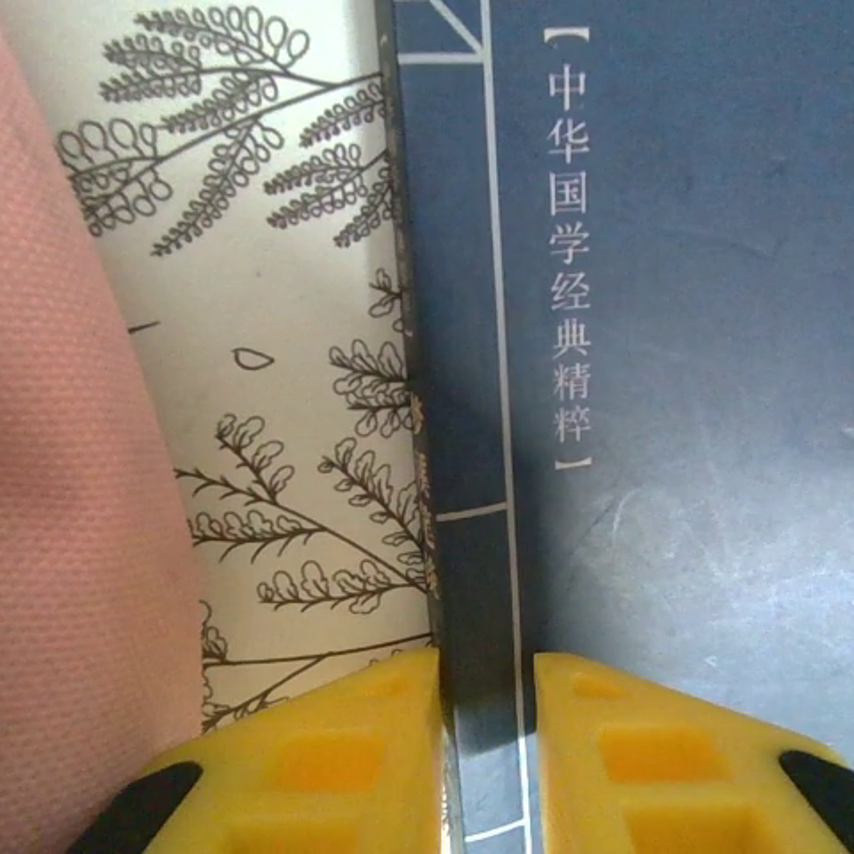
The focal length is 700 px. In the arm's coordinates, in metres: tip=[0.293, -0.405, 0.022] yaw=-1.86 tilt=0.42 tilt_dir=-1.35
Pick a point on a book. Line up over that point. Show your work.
Book: at (721, 239)
Where the gripper would land: (489, 681)
Gap right in the image: about 0.029 m
Gap up in the image: about 0.058 m
Image right, in the arm's axes = (cos(yaw), sin(yaw)) = (cos(-1.86), sin(-1.86)) = (-0.285, -0.958)
Image up, in the arm's axes = (-sin(yaw), cos(yaw)) = (0.958, -0.285)
Move = gap right * image right + gap up * image up = 0.029 * (-0.285, -0.958) + 0.058 * (0.958, -0.285) = (0.047, -0.044) m
New position = tip + move = (0.293, -0.405) + (0.047, -0.044) = (0.340, -0.449) m
Distance to move = sqrt(0.047^2 + (-0.044)^2) = 0.064 m
Lined up before the move (within 0.02 m)? 0.064 >= 0.02, so no
